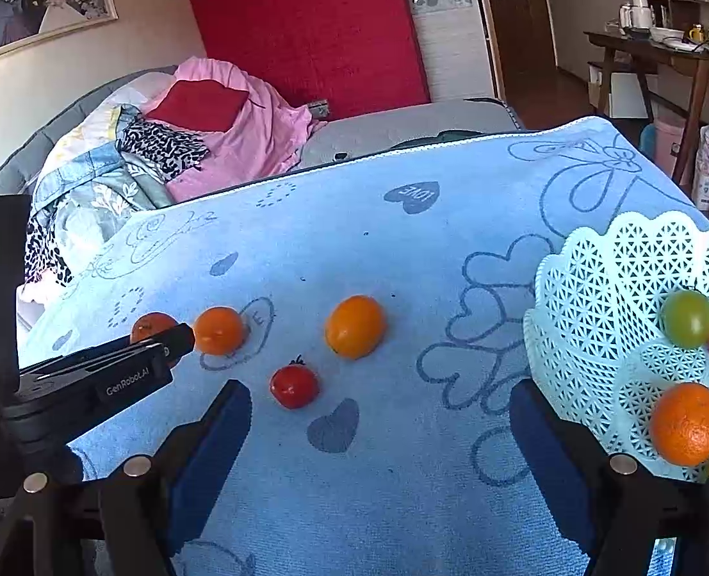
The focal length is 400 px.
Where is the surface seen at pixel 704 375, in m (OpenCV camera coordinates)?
(0.195, 0.050, 0.152)

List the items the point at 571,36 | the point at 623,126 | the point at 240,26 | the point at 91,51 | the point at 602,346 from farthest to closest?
the point at 571,36, the point at 240,26, the point at 623,126, the point at 91,51, the point at 602,346

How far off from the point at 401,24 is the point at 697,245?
9.731ft

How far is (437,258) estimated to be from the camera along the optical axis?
1.031ft

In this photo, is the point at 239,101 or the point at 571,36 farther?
the point at 571,36

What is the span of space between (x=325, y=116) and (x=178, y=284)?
110.05 inches

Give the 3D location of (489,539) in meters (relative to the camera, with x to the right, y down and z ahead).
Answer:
(0.059, 0.113, 0.143)

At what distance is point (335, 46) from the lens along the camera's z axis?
2.613m

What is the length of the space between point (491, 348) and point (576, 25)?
4.580 m

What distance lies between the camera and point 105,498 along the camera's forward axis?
0.061 metres

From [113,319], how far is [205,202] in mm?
263

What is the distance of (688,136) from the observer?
42.94 inches

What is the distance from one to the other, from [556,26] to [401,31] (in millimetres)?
2848

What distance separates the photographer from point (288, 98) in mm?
2933

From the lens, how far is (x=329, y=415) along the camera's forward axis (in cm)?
22.8

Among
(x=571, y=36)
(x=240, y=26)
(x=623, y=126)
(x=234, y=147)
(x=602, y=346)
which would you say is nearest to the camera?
(x=602, y=346)

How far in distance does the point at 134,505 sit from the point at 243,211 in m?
0.482

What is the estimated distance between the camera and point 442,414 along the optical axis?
0.674ft

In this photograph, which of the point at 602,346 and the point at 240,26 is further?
the point at 240,26

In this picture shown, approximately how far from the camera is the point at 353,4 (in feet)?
7.845

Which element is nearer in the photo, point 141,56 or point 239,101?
point 239,101

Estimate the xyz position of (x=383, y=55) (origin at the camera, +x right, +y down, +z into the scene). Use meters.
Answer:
(0.202, -1.753, 2.602)

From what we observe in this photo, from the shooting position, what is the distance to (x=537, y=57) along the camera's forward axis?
4.154 metres
